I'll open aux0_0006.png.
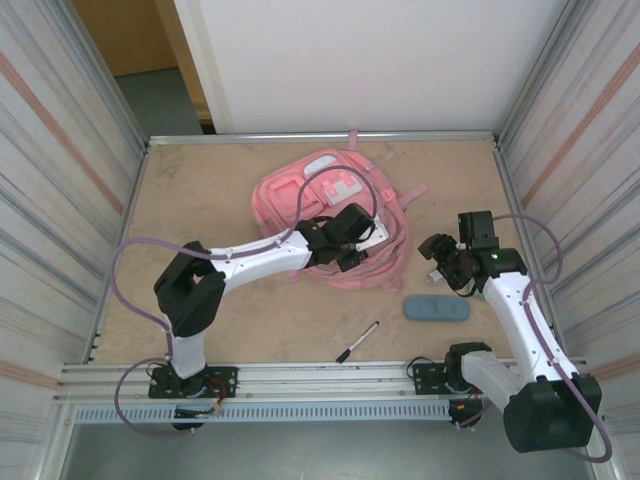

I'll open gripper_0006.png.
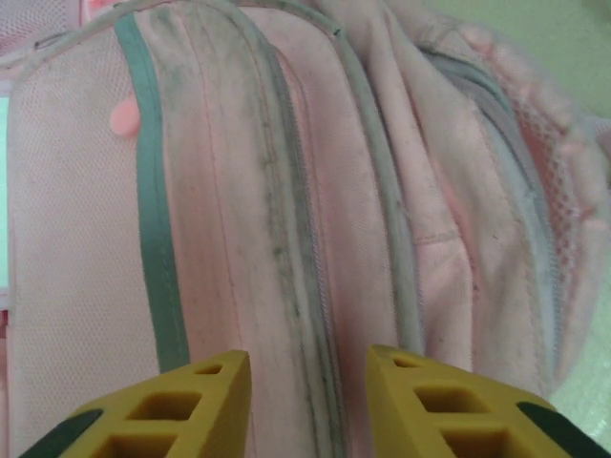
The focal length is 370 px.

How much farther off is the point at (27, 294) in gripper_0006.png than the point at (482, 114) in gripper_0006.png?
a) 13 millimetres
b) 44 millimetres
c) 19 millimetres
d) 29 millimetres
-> b)
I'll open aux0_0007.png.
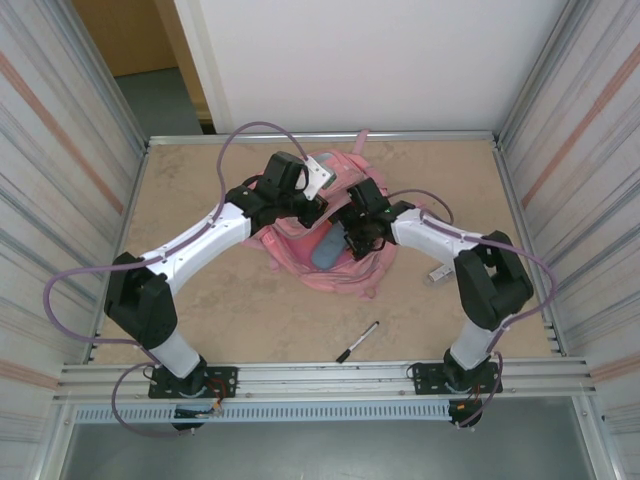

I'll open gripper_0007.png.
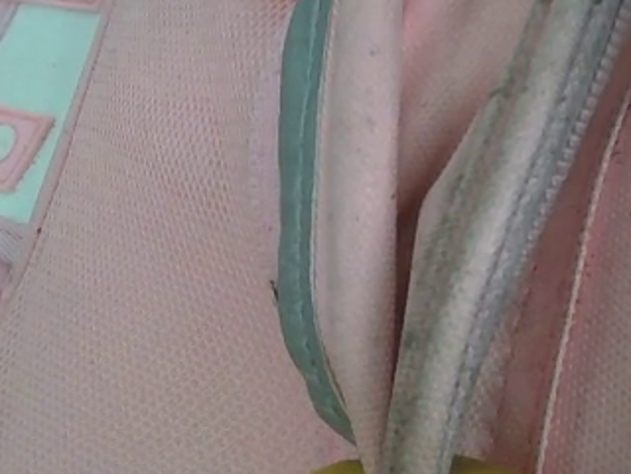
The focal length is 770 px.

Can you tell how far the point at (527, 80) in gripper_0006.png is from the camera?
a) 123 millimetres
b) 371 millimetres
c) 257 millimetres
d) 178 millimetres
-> a)
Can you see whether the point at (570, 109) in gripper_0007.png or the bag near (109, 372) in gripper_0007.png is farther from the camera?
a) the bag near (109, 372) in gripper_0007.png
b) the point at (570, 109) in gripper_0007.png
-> a)
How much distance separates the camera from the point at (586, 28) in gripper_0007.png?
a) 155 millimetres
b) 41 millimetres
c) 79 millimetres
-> c)
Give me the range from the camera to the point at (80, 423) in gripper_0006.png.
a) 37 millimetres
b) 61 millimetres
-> b)
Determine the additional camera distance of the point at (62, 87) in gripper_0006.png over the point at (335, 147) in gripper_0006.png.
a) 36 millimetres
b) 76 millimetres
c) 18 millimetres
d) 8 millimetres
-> a)
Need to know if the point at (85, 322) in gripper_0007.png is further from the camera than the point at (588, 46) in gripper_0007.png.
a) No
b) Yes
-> b)
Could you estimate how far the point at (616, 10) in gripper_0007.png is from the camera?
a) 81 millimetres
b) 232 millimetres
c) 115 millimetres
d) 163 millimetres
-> a)
